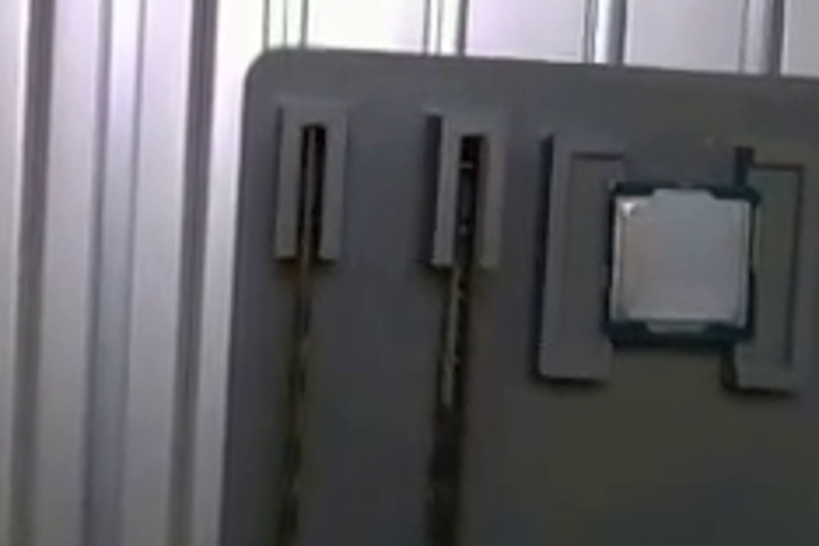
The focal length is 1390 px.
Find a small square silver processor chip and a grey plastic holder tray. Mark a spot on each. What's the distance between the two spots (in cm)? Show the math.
Small square silver processor chip: pixel (677, 232), depth ≈ 32.3 cm
Grey plastic holder tray: pixel (670, 502), depth ≈ 33.7 cm
Gap across the image ≈ 6.6 cm
Depth gap = 33.7 − 32.3 = 1.4 cm
Straight-line distance = √(gap across the image² + depth gap²) = √(6.6² + 1.4²) = 6.7 cm
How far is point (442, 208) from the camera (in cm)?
31.4
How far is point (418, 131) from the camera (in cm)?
33.0
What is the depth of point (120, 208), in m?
0.340
